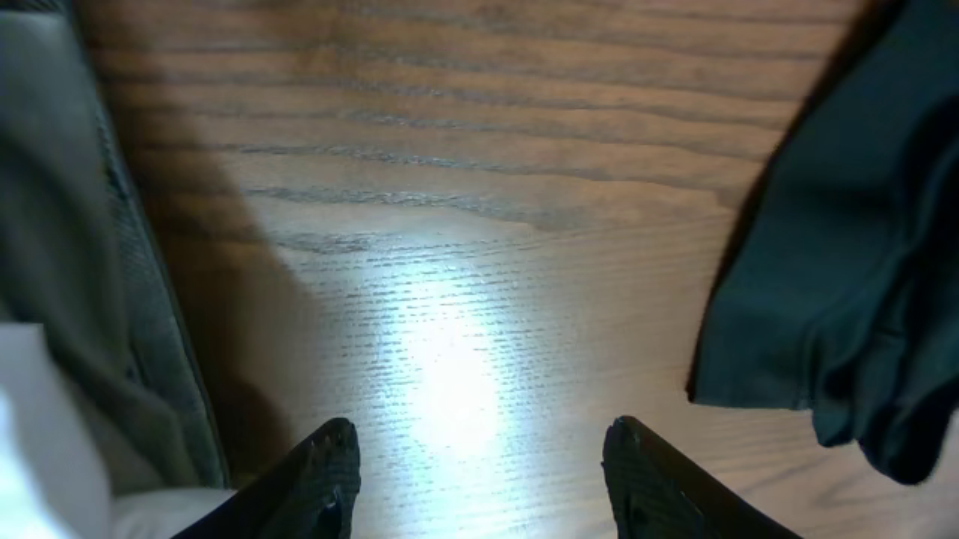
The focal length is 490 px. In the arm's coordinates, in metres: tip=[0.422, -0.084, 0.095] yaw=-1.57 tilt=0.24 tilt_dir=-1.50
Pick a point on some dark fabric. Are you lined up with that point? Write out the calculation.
Dark fabric: pixel (830, 334)
Where the gripper would land: (418, 246)
Gap right in the image: about 0.211 m
Gap up in the image: about -0.065 m
Image right, in the arm's axes = (cos(yaw), sin(yaw)) = (cos(-1.57), sin(-1.57)) = (0.001, -1.000)
Image up, in the arm's axes = (-sin(yaw), cos(yaw)) = (1.000, 0.001)
Move = gap right * image right + gap up * image up = 0.211 * (0.001, -1.000) + (-0.065) * (1.000, 0.001) = (-0.065, -0.211) m
Goal = tip + move = (0.422, -0.084) + (-0.065, -0.211) = (0.357, -0.295) m
Distance to move = sqrt((-0.065)^2 + (-0.211)^2) = 0.221 m
Lined up (within 0.02 m)? 0.221 >= 0.02, so no
